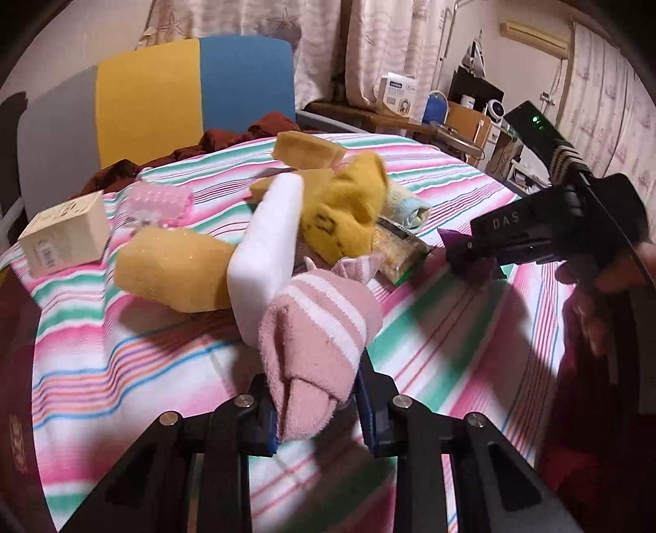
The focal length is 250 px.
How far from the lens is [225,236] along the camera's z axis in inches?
7.66

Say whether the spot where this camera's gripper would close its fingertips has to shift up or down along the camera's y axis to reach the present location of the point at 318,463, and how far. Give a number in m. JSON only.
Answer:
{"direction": "down", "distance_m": 0.042}

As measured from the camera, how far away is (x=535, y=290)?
8.15 inches

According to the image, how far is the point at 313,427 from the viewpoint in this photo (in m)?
0.073

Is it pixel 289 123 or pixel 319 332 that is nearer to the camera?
pixel 319 332

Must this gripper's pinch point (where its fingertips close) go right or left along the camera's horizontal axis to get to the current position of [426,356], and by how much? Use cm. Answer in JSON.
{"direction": "right", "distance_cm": 6.3}

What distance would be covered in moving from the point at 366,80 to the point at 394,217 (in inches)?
41.59

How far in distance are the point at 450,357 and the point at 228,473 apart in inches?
5.52

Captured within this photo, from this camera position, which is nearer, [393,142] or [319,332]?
[319,332]

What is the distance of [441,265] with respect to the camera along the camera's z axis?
21.0cm

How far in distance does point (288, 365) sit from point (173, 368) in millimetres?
75

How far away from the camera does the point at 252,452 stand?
6.3 cm

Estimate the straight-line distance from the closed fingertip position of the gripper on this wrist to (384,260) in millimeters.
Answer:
83

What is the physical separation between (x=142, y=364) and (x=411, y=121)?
1300 millimetres

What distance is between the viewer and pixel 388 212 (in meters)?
0.219

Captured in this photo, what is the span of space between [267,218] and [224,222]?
4.57 inches

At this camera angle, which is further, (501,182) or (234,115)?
(501,182)

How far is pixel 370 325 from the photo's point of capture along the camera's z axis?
0.354ft

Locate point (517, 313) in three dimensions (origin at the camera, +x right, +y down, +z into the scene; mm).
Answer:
(176, 24, 177)

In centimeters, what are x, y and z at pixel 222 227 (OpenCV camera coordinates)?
(-8.7, -5.1, 20.4)

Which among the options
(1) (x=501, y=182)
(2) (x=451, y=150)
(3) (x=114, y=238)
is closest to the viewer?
(3) (x=114, y=238)

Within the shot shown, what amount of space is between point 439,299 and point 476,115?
7.378 ft

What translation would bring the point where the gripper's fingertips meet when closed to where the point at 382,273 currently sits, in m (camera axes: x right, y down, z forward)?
(0.046, -0.044, 0.058)

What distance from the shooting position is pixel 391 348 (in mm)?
141

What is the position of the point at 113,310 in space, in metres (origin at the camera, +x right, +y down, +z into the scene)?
(-0.141, 0.017, 0.127)

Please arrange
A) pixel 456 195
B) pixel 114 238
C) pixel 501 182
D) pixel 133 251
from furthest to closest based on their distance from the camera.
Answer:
pixel 501 182
pixel 456 195
pixel 114 238
pixel 133 251

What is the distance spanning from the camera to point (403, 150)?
0.504 metres
